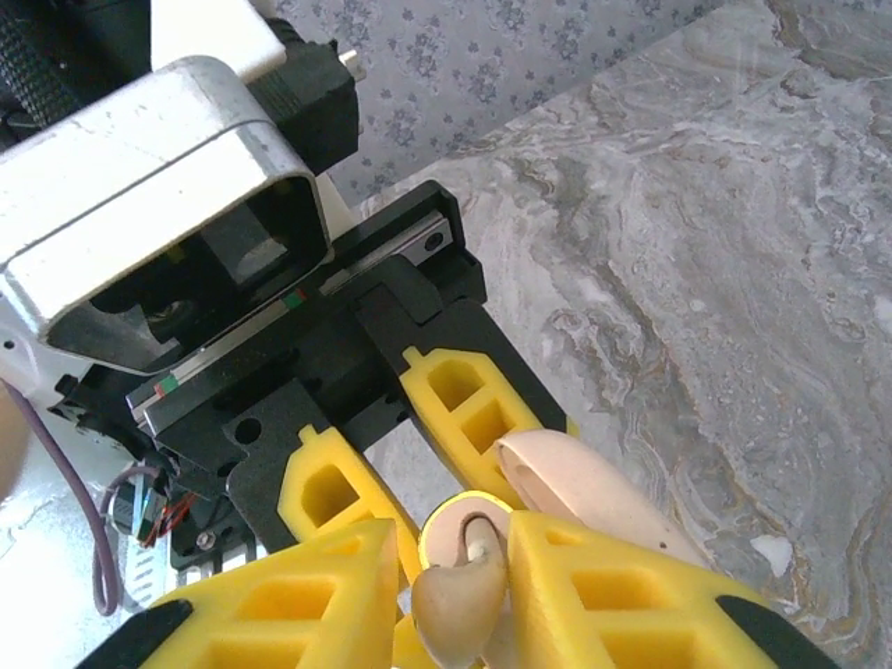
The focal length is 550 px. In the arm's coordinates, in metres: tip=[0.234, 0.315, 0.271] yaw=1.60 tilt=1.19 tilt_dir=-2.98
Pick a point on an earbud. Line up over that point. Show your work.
Earbud: at (457, 604)
Going straight down, the gripper lands at: (471, 560)
Error right in the image ≈ 0.002 m
Error up in the image ≈ -0.011 m
Image right, in the arm's axes = (cos(yaw), sin(yaw)) = (cos(1.60), sin(1.60)) = (-0.029, 1.000)
Image up, in the arm's axes = (-sin(yaw), cos(yaw)) = (-1.000, -0.029)
Move = error right × image right + error up × image up = 0.002 × (-0.029, 1.000) + (-0.011) × (-1.000, -0.029) = (0.011, 0.002) m
Goal = tip + move = (0.234, 0.315) + (0.011, 0.002) = (0.245, 0.317) m
Distance to move = √(0.011² + 0.002²) = 0.011 m
Already lined up (within 0.02 m)? 0.011 < 0.02, so yes
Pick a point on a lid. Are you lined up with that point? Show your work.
Lid: at (587, 488)
Going straight down, the gripper lands at: (471, 560)
Error right in the image ≈ 0.024 m
Error up in the image ≈ 0.005 m
Image right, in the arm's axes = (cos(yaw), sin(yaw)) = (cos(1.60), sin(1.60)) = (-0.029, 1.000)
Image up, in the arm's axes = (-sin(yaw), cos(yaw)) = (-1.000, -0.029)
Move = error right × image right + error up × image up = 0.024 × (-0.029, 1.000) + 0.005 × (-1.000, -0.029) = (-0.006, 0.024) m
Goal = tip + move = (0.234, 0.315) + (-0.006, 0.024) = (0.228, 0.339) m
Distance to move = √((-0.006)² + 0.024²) = 0.025 m
Lined up (within 0.02 m)? 0.025 ≥ 0.02, so no
